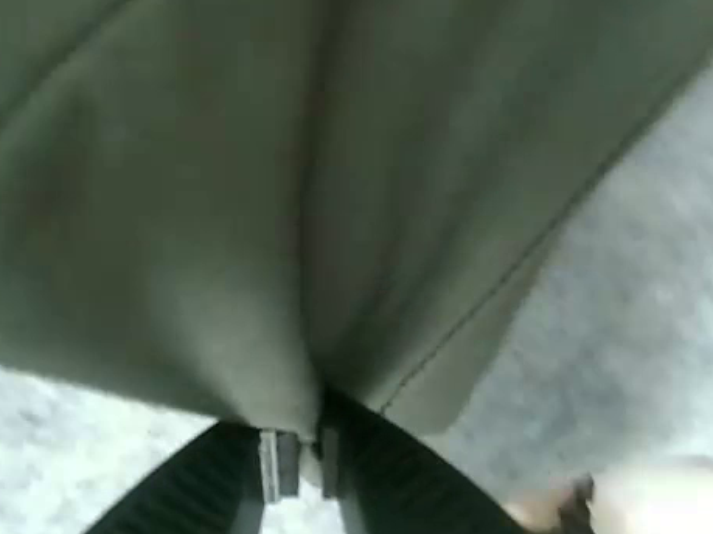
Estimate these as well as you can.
Between point (660,468) and the olive shirt located at (239,151), the one lying at greater depth is point (660,468).
Between point (420,495) and point (13,53), the one lying at greater depth is point (420,495).
From the lens, point (81,266) is about 10 cm away.
The straight-line distance between the olive shirt located at (239,151) and point (140,19) is 2 cm.
From where the picture was taken, point (196,55) is about 9 cm away.
The straight-line distance between point (81,266) and point (420,495) is 6 cm.
From the lens, point (140,19) is about 8 cm away.
